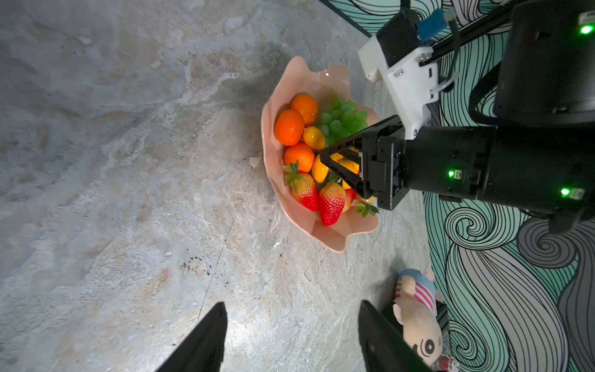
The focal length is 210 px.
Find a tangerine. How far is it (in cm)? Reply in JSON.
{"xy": [304, 105], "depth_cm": 28.5}
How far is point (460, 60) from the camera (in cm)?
60.7
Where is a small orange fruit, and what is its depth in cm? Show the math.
Pixel: (290, 121)
Edges: (276, 123), (302, 131)
Apparent size = sqrt((302 - 276)**2 + (131 - 123)**2) = 27 px
True size ~ 3.6 cm
Distance from the camera = focal length * true size / apparent size = 210 * 3.6 / 27 = 28.0 cm
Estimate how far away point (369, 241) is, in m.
0.43
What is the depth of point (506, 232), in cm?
55.0
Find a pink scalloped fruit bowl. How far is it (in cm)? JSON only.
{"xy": [323, 84], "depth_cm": 31.7}
